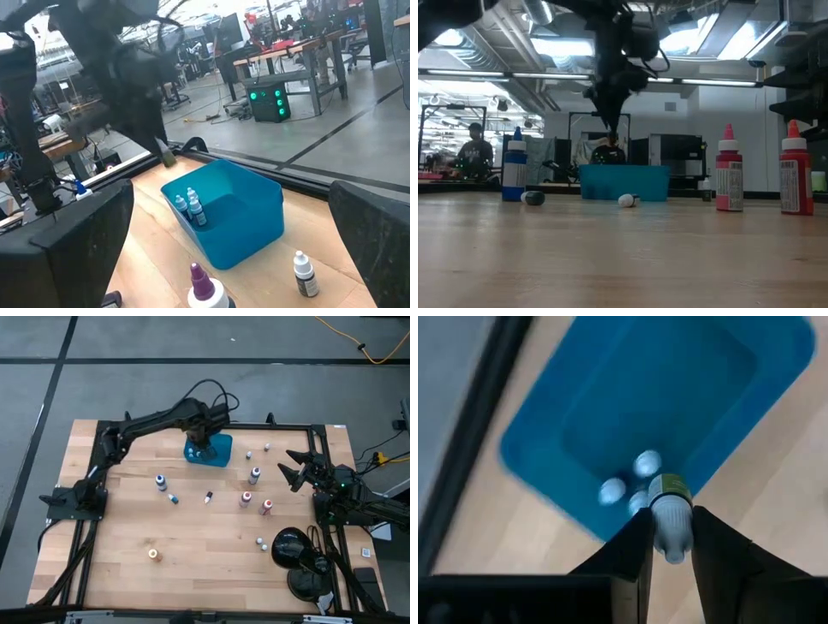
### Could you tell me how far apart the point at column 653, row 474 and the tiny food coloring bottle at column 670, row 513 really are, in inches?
5.9 inches

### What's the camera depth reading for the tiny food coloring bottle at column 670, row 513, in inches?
3.8 inches

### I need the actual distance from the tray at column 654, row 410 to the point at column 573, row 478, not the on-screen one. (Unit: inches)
3.6 inches

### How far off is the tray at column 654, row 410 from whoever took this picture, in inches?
9.3 inches

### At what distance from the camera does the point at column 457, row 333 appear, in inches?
10.9 inches

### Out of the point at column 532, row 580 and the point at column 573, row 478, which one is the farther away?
The point at column 573, row 478

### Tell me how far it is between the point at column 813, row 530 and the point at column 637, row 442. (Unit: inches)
6.9 inches

